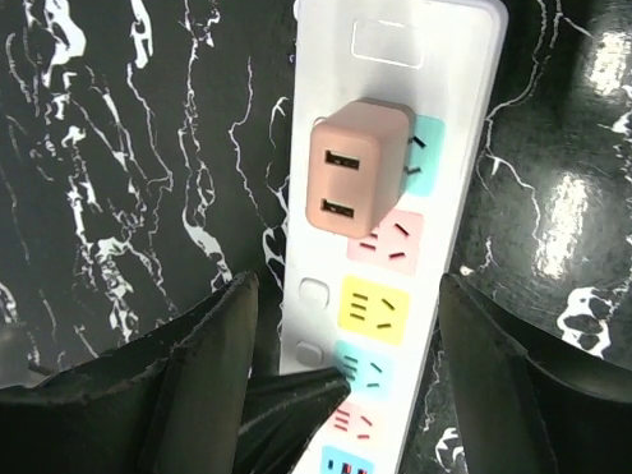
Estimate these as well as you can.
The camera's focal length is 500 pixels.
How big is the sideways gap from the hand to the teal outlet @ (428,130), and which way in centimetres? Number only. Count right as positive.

+3.2

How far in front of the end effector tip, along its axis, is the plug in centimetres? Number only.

4.1

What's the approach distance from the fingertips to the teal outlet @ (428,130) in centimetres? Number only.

7.4

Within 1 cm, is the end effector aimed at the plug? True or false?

false

